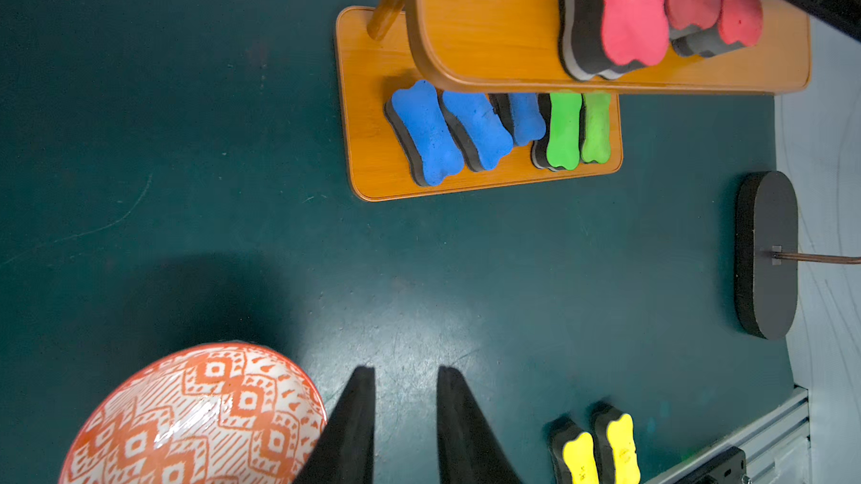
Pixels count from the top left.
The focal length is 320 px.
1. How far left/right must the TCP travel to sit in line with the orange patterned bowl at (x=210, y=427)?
12.1 cm left
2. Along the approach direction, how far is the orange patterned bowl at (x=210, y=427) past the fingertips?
Approximately 5.5 cm
